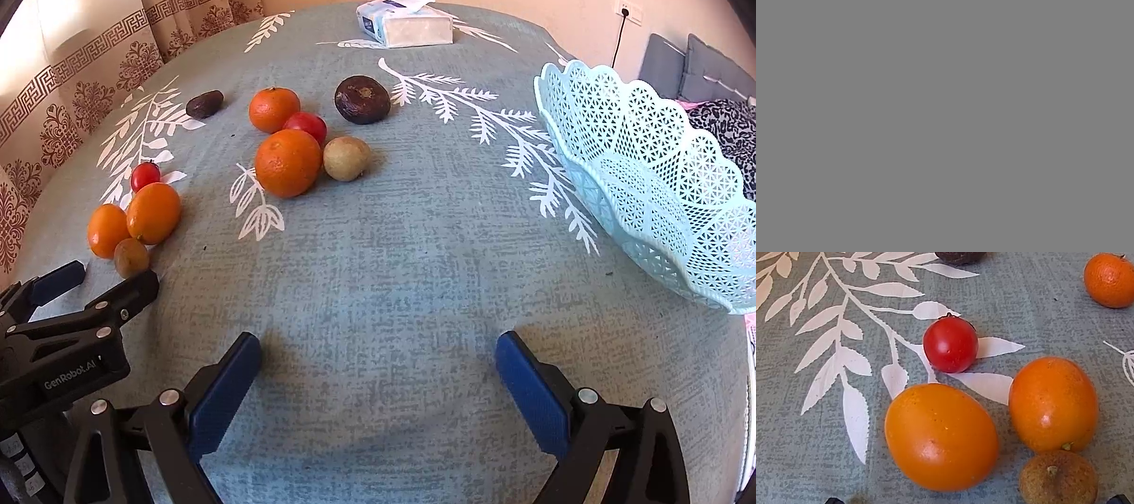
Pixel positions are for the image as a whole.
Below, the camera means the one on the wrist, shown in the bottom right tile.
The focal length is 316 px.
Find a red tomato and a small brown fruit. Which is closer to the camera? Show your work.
Red tomato: pixel (950, 344), depth ≈ 14.2 cm
Small brown fruit: pixel (1059, 485), depth ≈ 10.0 cm
Depths: 10.0 < 14.2
Answer: small brown fruit
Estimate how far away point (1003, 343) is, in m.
0.17
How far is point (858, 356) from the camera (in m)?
0.16
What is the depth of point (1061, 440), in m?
0.11
